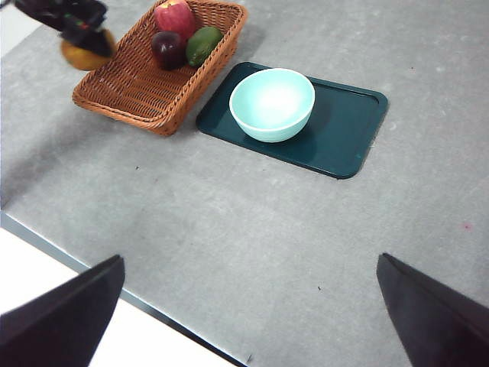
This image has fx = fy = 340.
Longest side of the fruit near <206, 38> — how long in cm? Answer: Approximately 7.4 cm.
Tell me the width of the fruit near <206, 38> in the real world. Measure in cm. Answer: Approximately 4.4 cm.
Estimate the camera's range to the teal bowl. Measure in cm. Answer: Approximately 53.0 cm.
